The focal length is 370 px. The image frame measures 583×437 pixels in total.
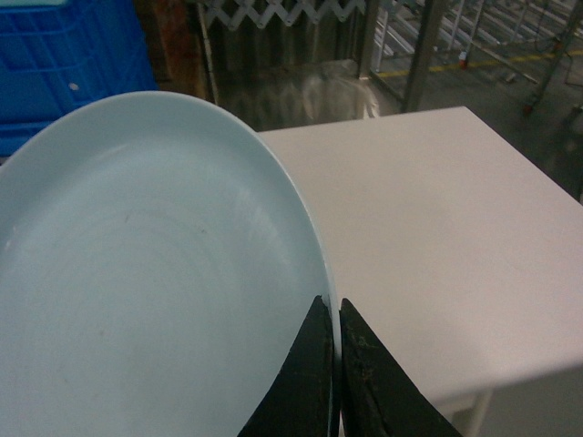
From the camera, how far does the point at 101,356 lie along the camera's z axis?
13.0 cm

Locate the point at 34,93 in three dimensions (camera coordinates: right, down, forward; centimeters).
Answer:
(-39.1, -19.8, 53.2)

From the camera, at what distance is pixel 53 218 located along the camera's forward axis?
148mm

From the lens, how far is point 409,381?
0.232 feet

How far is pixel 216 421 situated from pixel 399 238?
1.298 ft

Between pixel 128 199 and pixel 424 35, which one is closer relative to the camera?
pixel 128 199

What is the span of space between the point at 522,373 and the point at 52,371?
1.266 feet

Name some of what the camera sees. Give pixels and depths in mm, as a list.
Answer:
- blue tray (138, 274): 134 mm

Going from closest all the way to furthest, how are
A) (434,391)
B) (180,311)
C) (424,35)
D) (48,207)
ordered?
1. (180,311)
2. (48,207)
3. (434,391)
4. (424,35)

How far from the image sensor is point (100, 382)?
127mm

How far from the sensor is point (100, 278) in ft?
0.455

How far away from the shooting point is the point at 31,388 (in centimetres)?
13.0

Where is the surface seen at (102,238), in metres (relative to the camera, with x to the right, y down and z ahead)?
(-0.077, 0.005, 0.142)

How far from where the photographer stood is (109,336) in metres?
0.132

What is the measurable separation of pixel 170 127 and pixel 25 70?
531mm

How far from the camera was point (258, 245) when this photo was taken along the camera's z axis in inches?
4.66

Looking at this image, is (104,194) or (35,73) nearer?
(104,194)

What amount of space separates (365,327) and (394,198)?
463mm
